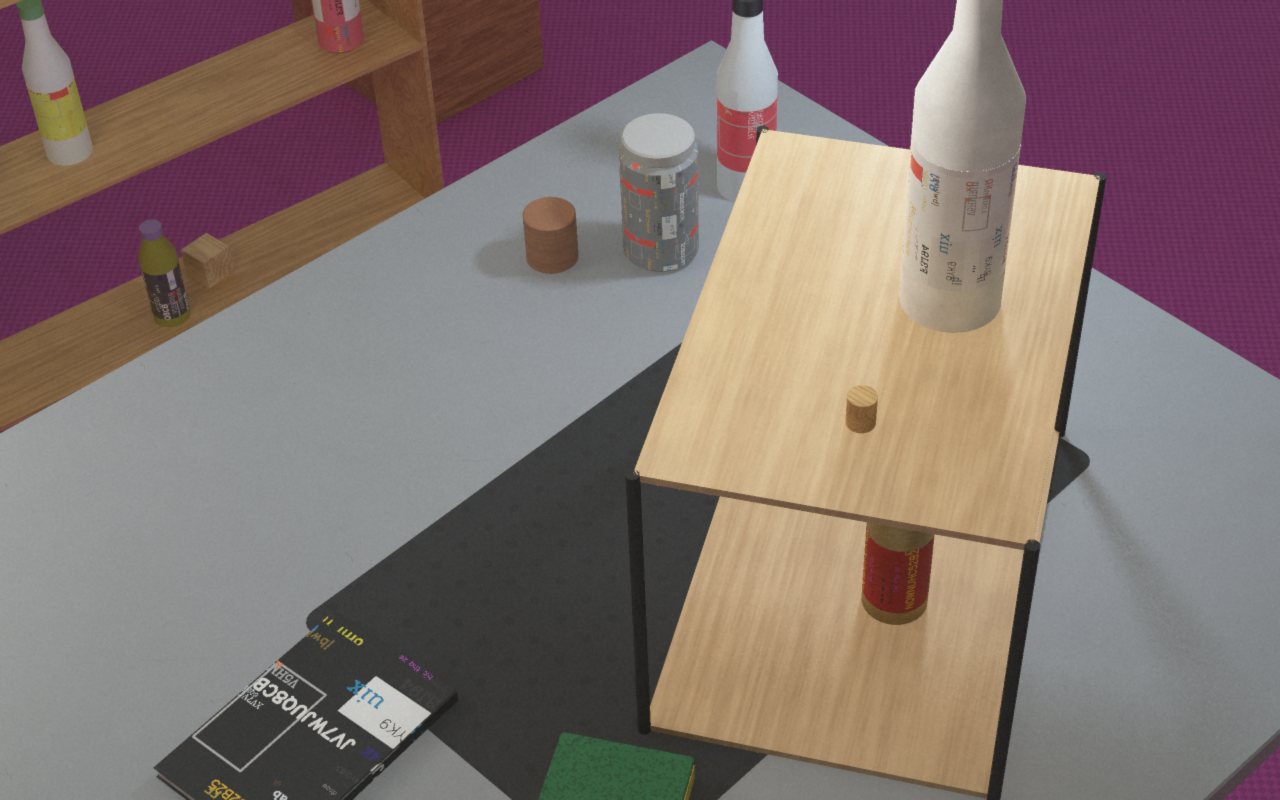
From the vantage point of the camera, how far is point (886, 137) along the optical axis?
3708 mm

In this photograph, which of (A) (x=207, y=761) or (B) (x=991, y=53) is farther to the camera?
(A) (x=207, y=761)

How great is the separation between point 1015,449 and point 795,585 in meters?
0.341

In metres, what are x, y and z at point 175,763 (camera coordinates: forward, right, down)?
(1.615, -0.361, 0.283)

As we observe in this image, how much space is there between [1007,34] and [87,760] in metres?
2.732

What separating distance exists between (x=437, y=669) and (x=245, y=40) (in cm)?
253.8

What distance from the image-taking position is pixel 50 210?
104.42 inches

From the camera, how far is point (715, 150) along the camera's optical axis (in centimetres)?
217.4

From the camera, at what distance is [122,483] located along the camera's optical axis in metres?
1.853

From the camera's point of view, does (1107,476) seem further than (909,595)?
Yes

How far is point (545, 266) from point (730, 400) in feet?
1.912

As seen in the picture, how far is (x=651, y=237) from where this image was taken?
2.001 m

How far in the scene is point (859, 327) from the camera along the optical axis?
1539 mm

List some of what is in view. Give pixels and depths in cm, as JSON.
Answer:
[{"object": "bottle", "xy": [743, 96], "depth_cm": 201.7}, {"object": "cylinder", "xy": [550, 235], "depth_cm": 200.5}]

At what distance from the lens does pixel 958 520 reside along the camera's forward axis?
4.588 ft

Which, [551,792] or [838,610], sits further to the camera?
[838,610]

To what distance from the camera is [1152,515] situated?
1789mm

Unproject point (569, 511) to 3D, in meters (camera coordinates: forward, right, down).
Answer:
(1.812, -0.062, 0.097)
